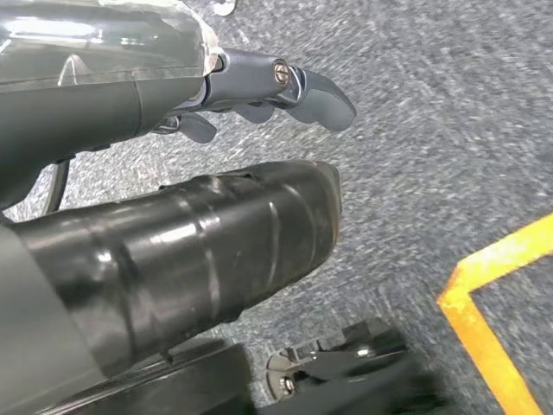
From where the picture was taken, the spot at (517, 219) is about 0.452 metres away.
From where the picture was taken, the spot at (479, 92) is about 0.478 metres away.
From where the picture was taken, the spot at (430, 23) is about 0.508 metres away.
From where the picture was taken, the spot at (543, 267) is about 0.437 metres away.
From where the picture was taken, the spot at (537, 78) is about 0.453 metres away.
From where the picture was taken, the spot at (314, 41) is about 0.580 metres away.
